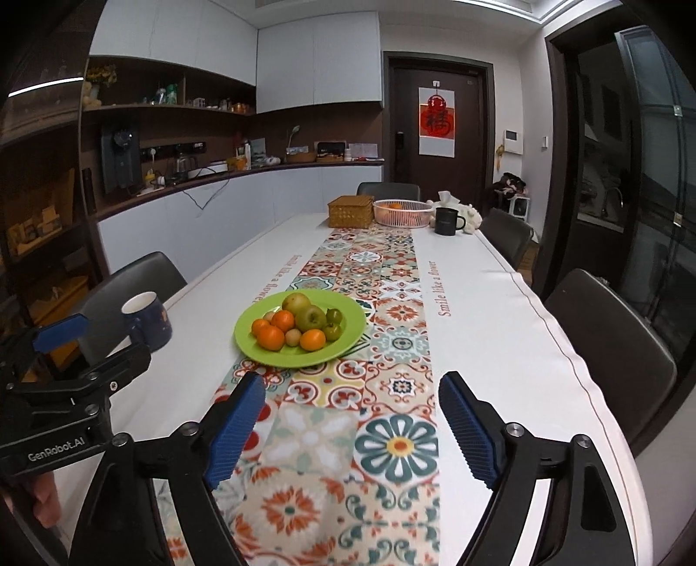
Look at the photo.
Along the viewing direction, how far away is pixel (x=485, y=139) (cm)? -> Looks like 186.6 centimetres.
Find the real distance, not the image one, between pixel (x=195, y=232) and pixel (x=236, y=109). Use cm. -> Looks like 131.0 centimetres.
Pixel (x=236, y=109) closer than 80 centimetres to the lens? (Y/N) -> N
